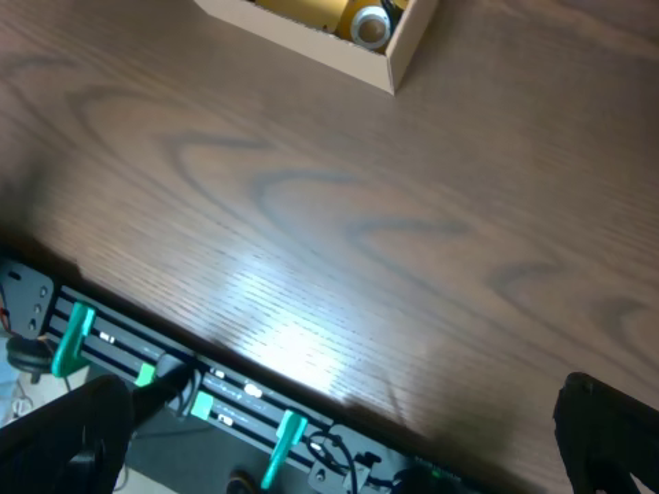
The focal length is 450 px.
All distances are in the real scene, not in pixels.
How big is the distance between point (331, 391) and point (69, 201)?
0.329 m

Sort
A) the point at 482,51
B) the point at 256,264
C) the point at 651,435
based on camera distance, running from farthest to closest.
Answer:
the point at 256,264 > the point at 482,51 > the point at 651,435

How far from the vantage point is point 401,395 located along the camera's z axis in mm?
415

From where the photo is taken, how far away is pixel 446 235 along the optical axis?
396mm

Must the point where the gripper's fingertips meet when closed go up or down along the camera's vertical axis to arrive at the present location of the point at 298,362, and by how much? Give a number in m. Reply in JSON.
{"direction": "down", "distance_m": 0.077}

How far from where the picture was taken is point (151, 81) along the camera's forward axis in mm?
432

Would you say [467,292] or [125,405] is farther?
[467,292]

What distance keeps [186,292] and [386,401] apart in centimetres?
22.1

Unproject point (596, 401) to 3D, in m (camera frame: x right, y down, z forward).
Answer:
(0.049, 0.028, 0.080)

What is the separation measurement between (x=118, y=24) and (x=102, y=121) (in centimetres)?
9.5

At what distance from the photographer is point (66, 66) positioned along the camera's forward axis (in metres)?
0.446

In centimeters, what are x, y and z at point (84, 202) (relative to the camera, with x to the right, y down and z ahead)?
(-25.0, -4.6, 45.6)

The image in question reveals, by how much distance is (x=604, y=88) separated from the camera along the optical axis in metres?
0.363

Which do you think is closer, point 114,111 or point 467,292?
point 467,292

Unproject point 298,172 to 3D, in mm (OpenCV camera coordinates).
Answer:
(-29, -69, 414)

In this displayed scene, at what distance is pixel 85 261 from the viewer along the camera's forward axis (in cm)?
46.1

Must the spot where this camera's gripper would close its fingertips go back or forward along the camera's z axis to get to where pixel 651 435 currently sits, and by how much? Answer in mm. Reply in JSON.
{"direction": "back", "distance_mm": 28}

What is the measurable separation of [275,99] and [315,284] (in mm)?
176

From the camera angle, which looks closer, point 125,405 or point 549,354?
point 125,405

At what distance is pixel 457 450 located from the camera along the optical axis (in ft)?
1.348

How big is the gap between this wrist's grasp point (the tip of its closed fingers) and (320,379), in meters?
0.346

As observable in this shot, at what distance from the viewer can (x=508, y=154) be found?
0.381m

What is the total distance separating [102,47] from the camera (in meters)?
0.438

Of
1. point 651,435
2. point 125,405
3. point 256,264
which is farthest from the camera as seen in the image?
point 256,264

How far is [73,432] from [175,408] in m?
0.386

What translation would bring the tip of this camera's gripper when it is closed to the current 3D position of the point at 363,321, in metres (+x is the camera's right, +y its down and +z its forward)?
(0.030, 0.035, 0.321)

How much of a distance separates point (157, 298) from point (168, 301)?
0.48 inches
